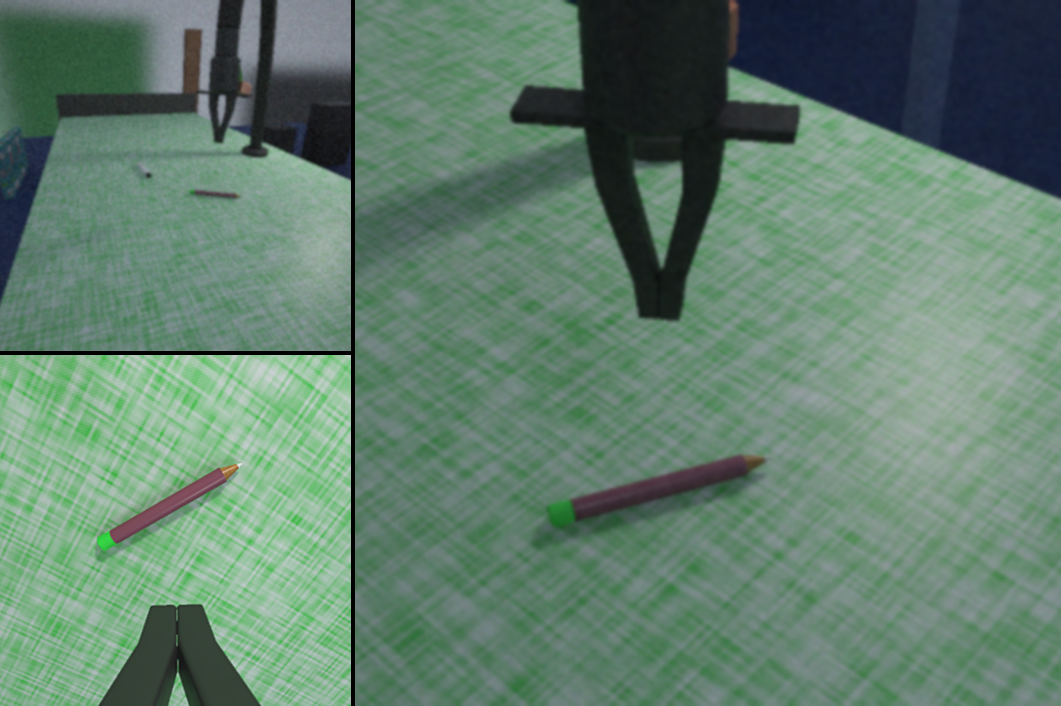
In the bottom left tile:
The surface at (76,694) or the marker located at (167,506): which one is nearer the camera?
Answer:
marker located at (167,506)
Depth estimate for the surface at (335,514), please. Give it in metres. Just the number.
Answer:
0.229
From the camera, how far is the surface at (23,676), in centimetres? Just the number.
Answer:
27.2
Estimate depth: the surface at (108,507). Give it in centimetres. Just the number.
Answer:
22.5
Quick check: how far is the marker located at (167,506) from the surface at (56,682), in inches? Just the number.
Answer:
7.8
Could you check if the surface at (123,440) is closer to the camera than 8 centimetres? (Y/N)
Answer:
N
